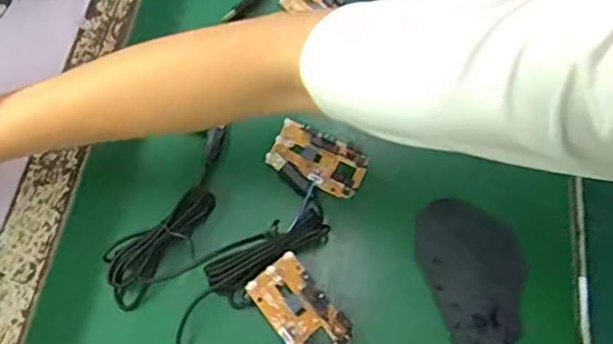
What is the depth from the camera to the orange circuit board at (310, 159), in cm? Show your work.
Edges: (272, 144), (361, 182)
Real size across the view ≈ 8.0 cm
Apparent size = sqrt((361 - 272)^2 + (182 - 144)^2) = 97 px
Focal length ≈ 550 px
Distance from the camera = focal length * real size / apparent size = 550 * 8.0 / 97 = 45.4 cm
